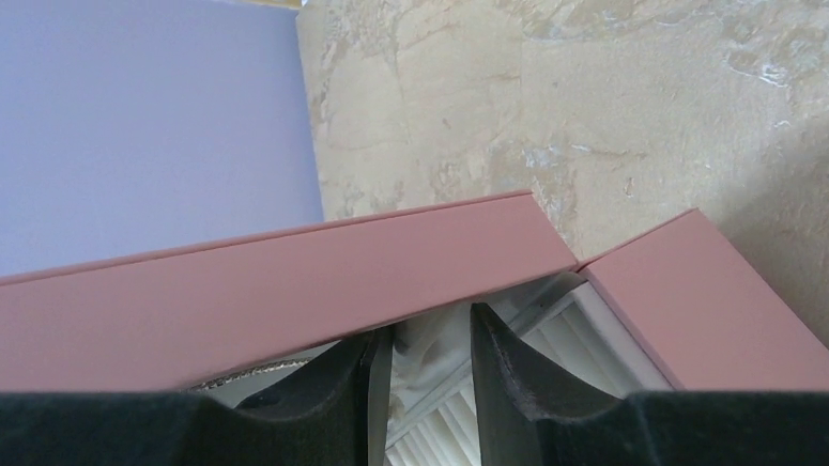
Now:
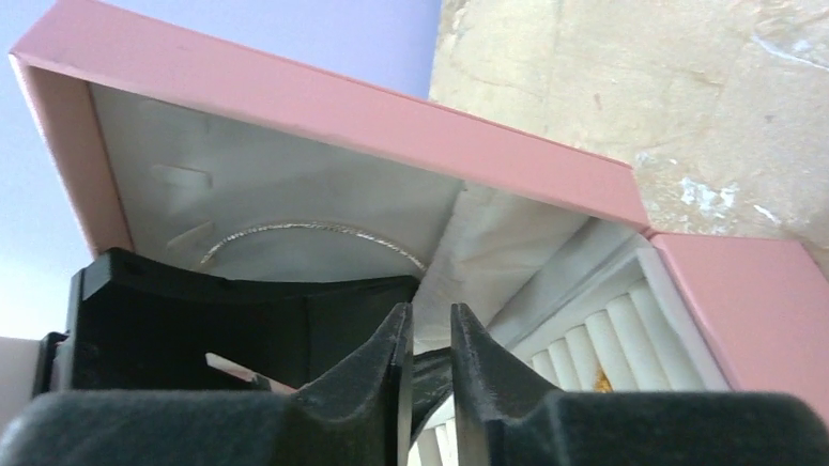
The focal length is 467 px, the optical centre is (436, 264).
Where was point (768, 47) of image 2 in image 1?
[536, 40]
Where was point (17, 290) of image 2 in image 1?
out of view
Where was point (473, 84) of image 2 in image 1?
[351, 154]
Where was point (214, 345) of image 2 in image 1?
moved
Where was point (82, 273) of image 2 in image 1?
moved
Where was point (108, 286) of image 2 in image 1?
moved
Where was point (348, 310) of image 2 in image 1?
hidden
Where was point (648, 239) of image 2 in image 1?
moved
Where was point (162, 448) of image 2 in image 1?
on the gripper
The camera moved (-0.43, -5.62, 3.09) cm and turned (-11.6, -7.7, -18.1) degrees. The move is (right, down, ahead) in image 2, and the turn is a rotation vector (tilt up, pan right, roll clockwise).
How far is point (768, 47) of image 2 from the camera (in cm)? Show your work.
Same point in image 1: (536, 40)
Lens distortion: small
Without the rotation = (536, 40) rotated by (11.6, 7.7, 18.1) degrees = (715, -42)
Disparity in y = -42 − 47 = -89 px
Pixels from centre = -42 − 264 = -306 px
Depth = (focal length × move down − pixels from centre × move ahead) / disparity = (467 × (-5.62) − (-306) × 3.09) / (-89) = (-2624.54 − (-945.54)) / (-89) = -1679 / (-89) = 18.9 cm
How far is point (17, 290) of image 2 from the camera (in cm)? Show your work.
Same point in image 1: out of view, so can't triangulate
Depth ≈ 47.0 cm
